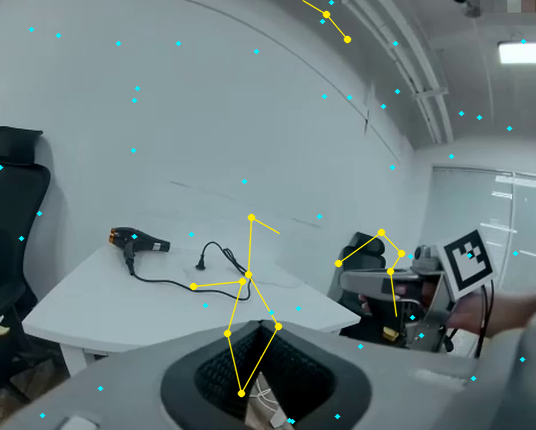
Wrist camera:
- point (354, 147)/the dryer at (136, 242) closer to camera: dryer at (136, 242)
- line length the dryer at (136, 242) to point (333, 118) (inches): 57.5
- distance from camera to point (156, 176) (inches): 27.3
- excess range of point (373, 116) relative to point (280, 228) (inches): 19.2
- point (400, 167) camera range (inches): 76.1
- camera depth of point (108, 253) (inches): 18.0
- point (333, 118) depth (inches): 48.1
